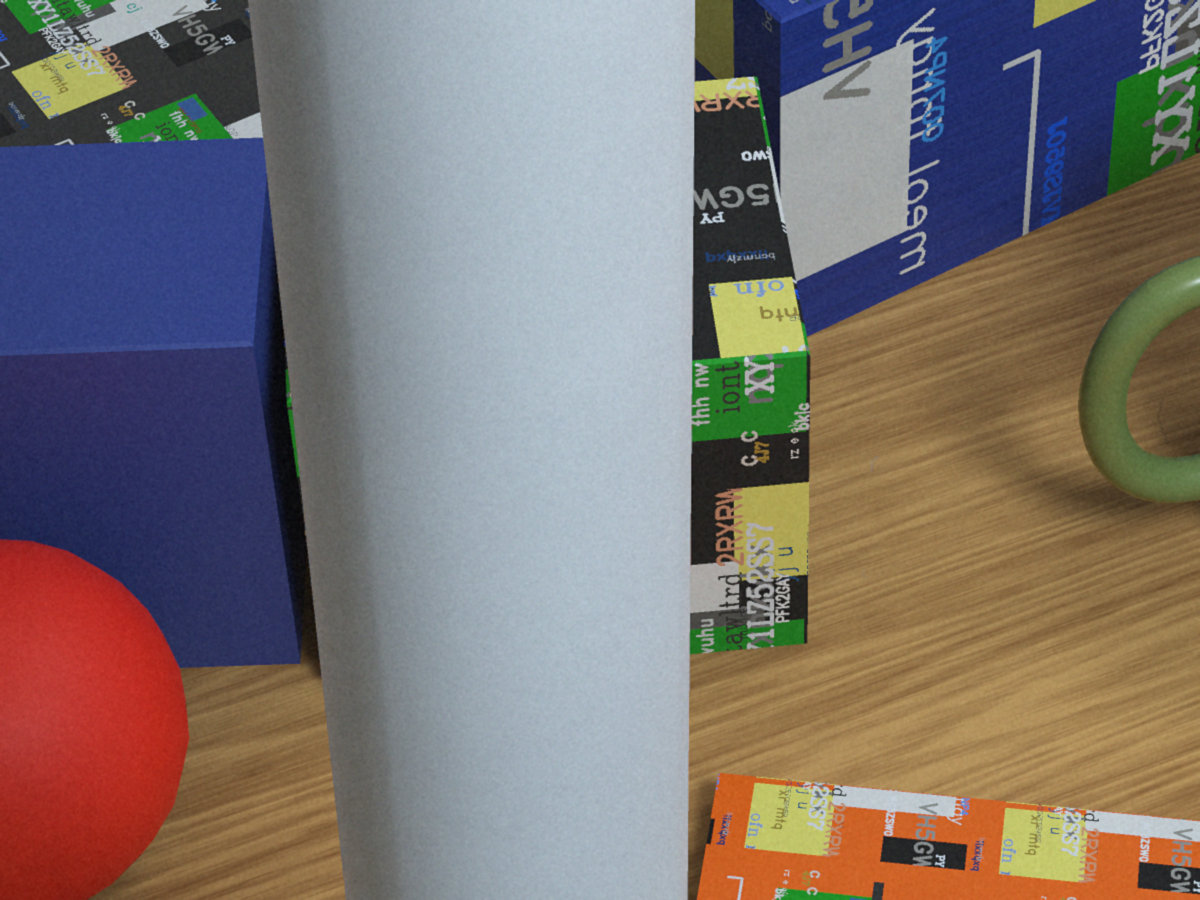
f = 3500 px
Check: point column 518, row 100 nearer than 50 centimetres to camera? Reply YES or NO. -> YES
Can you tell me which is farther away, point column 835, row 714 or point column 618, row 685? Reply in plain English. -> Comparing point column 835, row 714 with point column 618, row 685, the object at greater depth is point column 835, row 714.
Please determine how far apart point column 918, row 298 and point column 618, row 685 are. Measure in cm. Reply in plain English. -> The direct distance between point column 918, row 298 and point column 618, row 685 works out to 44.8 centimetres.
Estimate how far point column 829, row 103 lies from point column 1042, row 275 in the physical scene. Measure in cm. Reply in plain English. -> The distance separating point column 1042, row 275 and point column 829, row 103 is roughly 8.8 centimetres.
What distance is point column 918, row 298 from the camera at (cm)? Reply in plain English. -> From the lens, point column 918, row 298 is about 82.6 centimetres away.
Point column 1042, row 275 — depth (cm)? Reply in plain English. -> The estimated depth of point column 1042, row 275 from the camera is 83.0 centimetres.
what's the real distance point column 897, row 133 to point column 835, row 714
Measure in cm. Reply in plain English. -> Taking depth into account, point column 897, row 133 and point column 835, row 714 are 13.8 centimetres apart.
